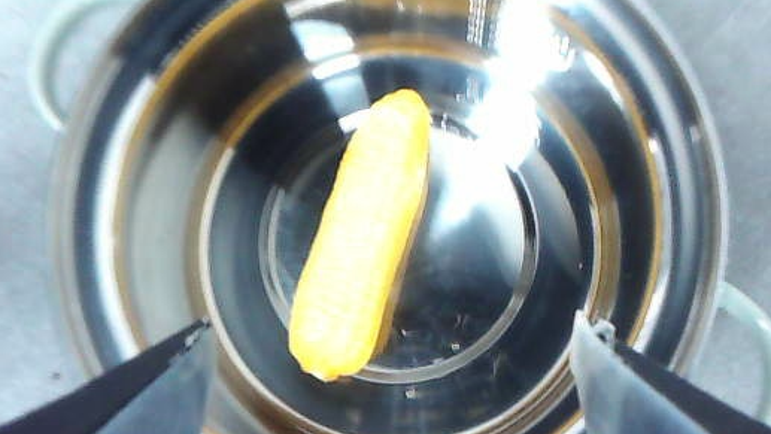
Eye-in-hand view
- What is the forward (approach-axis) distance from the jaw tips to the corn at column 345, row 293? In m, please.
- 0.132m
- Where does the corn sit laterally compared with the fingertips? In m, please.
- left 0.025m
